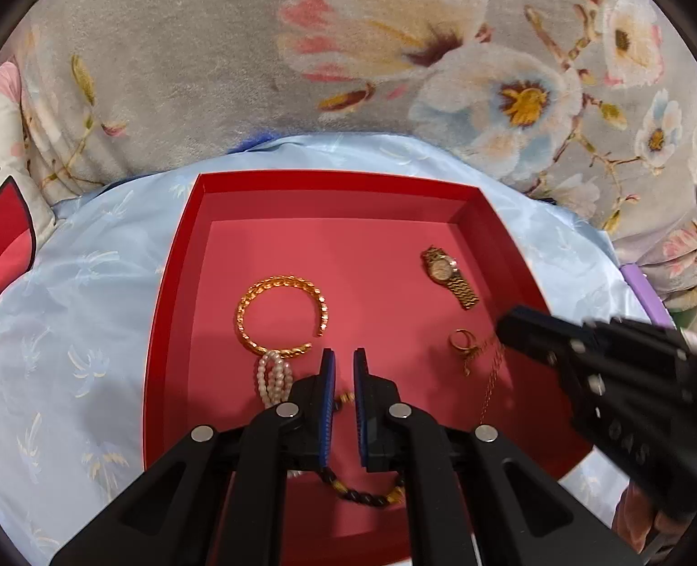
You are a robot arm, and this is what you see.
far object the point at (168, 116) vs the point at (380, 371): the point at (168, 116)
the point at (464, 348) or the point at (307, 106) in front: the point at (464, 348)
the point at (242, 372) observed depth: 15 centimetres
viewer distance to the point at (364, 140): 26 centimetres
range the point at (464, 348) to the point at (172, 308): 19 centimetres
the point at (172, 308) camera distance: 13 centimetres
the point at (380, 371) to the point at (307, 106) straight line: 25 centimetres
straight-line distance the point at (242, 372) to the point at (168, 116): 26 centimetres
